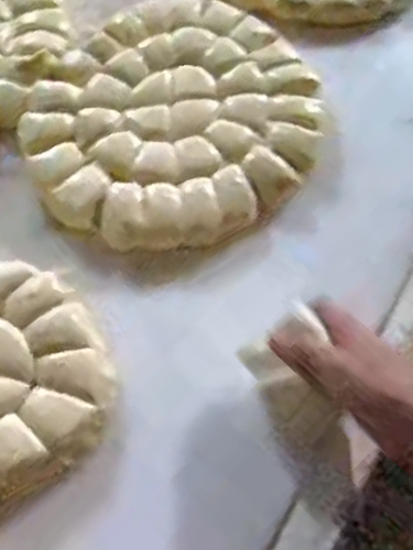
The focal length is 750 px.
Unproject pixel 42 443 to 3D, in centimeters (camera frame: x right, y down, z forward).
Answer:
(-11.0, 11.1, 51.0)

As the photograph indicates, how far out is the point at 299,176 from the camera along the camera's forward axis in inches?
25.30

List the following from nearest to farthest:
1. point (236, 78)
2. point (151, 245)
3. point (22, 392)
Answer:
1. point (22, 392)
2. point (151, 245)
3. point (236, 78)

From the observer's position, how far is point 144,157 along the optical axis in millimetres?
629

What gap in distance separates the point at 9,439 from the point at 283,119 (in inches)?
13.76

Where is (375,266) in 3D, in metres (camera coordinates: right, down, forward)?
(0.142, -0.009, 0.646)

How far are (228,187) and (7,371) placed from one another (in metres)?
0.230

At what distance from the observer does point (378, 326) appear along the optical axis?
0.626m

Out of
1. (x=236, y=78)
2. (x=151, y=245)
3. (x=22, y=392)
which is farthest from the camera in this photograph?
(x=236, y=78)

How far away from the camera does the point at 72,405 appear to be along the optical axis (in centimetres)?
52.6

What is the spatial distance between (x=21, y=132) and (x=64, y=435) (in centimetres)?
26.5

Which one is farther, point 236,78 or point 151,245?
point 236,78

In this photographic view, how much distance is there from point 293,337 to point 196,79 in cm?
28.3

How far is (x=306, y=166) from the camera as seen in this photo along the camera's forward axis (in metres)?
0.647

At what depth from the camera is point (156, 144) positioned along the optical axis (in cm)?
63.4

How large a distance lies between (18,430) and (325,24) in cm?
48.5

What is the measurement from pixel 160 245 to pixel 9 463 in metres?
0.200

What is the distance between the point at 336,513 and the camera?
54.2 centimetres

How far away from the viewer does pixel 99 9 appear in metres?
0.697

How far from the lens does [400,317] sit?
62.8cm

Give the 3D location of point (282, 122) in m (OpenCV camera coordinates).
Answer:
(0.067, -0.135, 0.650)
